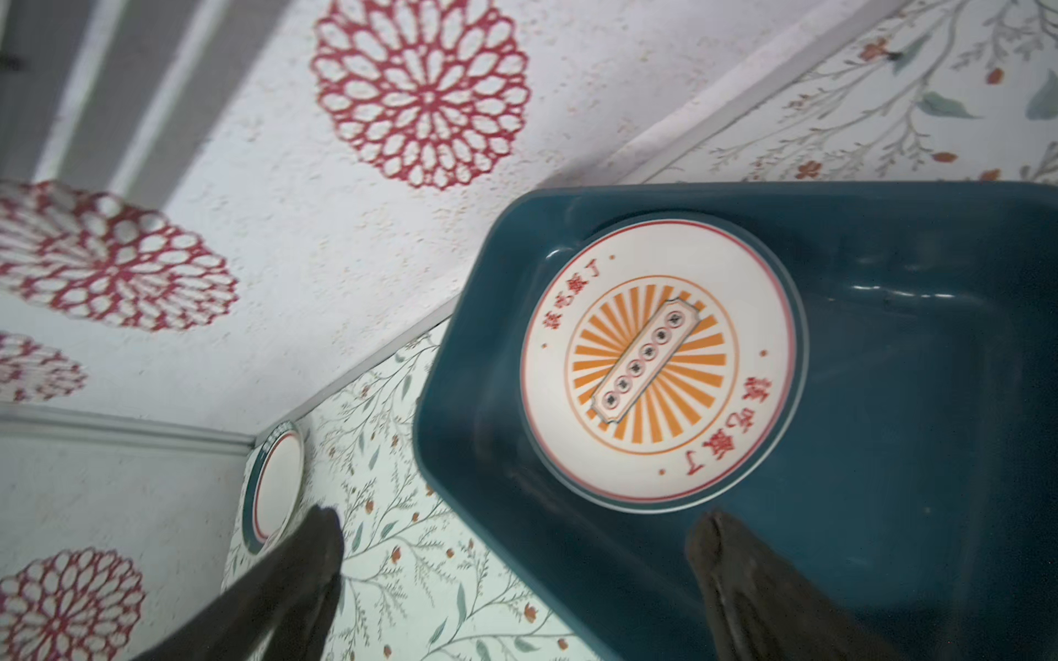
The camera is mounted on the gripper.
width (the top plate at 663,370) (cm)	18
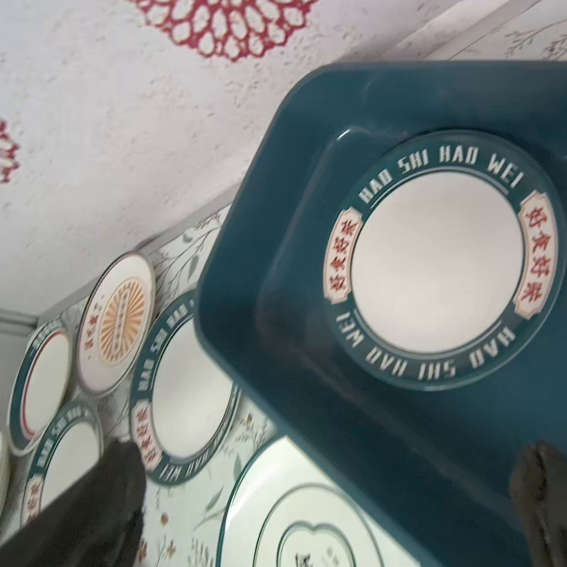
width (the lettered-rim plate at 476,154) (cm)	18
